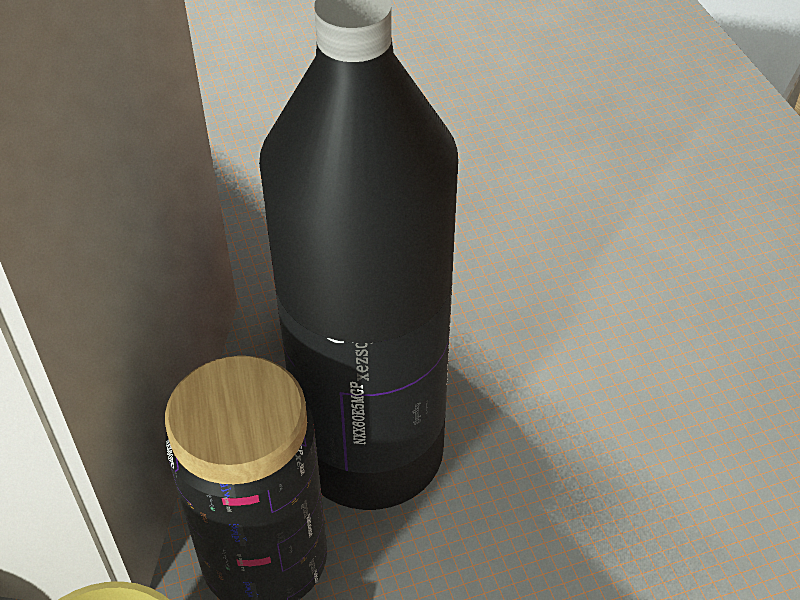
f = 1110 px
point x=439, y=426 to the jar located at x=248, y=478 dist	0.152m
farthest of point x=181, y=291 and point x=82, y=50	Point x=181, y=291
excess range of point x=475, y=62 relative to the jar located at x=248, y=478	0.413m
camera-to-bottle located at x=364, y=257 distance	0.475m
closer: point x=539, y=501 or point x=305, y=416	Point x=305, y=416
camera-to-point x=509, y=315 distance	0.732m
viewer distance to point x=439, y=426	0.617m
